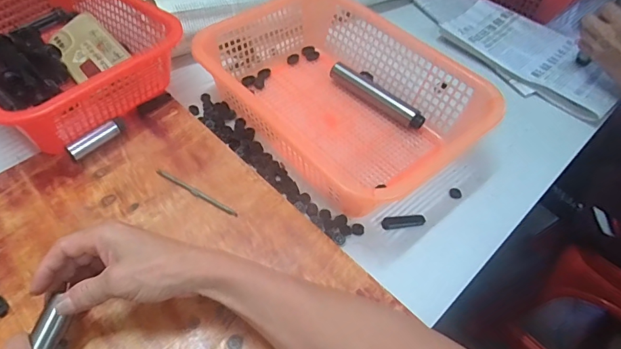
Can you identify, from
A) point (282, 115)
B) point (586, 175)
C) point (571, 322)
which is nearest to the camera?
point (282, 115)

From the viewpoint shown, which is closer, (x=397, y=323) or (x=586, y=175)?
(x=397, y=323)

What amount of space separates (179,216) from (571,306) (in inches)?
42.49

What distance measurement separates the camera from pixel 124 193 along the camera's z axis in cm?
46.6

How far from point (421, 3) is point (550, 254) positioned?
1.771 feet

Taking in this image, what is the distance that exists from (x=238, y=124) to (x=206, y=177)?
0.102m

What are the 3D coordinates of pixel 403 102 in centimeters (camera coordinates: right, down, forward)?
(12.4, -9.8, 58.5)

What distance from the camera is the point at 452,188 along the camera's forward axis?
1.756 ft

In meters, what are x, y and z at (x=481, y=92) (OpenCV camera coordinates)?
(0.201, -0.098, 0.523)

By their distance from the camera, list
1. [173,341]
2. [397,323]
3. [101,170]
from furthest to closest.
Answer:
[101,170] > [173,341] > [397,323]

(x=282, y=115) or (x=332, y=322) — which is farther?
(x=282, y=115)

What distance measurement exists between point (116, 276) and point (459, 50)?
61.4 cm

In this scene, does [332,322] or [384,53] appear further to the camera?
[384,53]

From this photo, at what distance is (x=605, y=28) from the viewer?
635 mm

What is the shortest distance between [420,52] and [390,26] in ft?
0.189

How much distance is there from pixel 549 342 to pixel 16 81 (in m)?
1.347

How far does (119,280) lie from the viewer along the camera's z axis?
1.070ft

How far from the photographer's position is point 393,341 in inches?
13.02

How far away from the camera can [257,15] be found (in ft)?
1.931

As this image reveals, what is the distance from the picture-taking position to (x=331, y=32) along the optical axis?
2.119 ft

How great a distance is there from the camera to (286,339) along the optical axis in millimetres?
345

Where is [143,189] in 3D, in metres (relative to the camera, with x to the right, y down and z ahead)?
(-0.196, 0.017, 0.474)

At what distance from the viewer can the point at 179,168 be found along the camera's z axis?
1.630 feet
